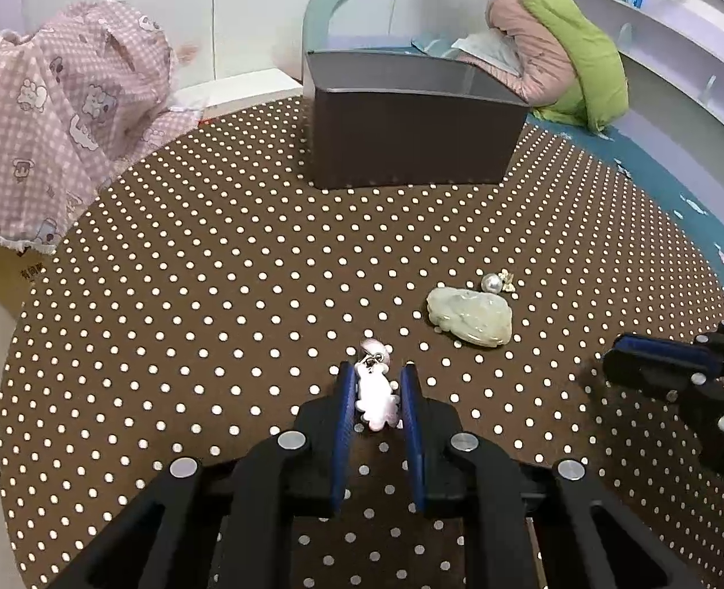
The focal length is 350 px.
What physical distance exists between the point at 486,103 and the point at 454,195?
68 millimetres

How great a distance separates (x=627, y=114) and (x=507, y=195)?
1.629 m

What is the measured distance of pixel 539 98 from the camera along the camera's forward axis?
1.017 m

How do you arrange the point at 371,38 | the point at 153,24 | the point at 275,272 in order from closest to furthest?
the point at 275,272
the point at 153,24
the point at 371,38

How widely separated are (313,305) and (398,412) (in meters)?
0.065

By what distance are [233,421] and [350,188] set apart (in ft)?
0.519

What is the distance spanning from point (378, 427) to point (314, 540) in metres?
0.050

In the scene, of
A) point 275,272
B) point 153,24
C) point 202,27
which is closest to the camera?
point 275,272

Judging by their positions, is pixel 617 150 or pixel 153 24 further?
pixel 617 150

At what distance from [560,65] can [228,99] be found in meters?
1.173

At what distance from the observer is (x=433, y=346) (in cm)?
15.6

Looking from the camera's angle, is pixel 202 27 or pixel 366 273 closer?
pixel 366 273

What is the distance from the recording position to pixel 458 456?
0.073m

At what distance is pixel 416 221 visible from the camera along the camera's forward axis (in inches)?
8.14

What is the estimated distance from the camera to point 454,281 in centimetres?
18.0

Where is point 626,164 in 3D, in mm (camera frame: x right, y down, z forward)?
(997, -488, 982)

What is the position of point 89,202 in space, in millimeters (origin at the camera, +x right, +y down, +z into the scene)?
(-542, -176, 521)

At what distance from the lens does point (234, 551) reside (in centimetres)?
4.7

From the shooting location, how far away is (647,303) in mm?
185

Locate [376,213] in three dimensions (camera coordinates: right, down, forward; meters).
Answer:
(0.008, -0.049, 0.207)

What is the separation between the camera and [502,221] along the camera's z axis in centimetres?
21.6

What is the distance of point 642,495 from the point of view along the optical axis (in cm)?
10.9
